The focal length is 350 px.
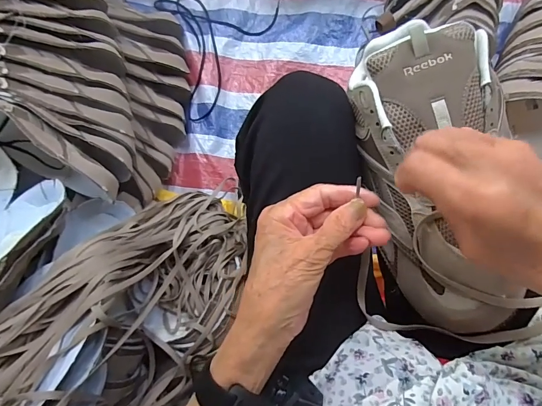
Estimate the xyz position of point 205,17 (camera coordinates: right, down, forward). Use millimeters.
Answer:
(-156, -452, 858)

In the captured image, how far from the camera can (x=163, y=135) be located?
807 mm

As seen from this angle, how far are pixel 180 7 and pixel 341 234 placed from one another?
0.833 meters

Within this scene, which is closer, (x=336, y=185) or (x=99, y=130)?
(x=336, y=185)

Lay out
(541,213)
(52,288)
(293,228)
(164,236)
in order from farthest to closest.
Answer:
(164,236) → (52,288) → (293,228) → (541,213)

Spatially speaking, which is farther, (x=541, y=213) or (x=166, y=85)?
(x=166, y=85)

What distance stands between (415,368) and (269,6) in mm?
845

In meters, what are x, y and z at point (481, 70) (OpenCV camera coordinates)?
(0.174, -0.109, 0.277)

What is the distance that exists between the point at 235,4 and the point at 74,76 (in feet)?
1.427

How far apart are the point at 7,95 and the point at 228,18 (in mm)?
500

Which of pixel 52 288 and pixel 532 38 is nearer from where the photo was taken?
pixel 52 288

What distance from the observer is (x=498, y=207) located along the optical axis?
0.548 ft

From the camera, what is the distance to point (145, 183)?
73.0cm

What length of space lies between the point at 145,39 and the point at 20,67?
0.266 metres

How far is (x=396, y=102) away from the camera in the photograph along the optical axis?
29.0 centimetres

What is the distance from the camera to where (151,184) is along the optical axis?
2.457ft

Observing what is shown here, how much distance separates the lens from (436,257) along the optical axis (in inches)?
11.61

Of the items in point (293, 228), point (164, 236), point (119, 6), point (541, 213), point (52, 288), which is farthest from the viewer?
point (119, 6)

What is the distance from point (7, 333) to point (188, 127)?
20.42 inches

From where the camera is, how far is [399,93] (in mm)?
288

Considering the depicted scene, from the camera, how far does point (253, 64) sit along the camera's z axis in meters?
0.835

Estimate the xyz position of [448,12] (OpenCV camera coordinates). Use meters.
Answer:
(0.329, -0.354, 0.624)

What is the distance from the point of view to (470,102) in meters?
0.275
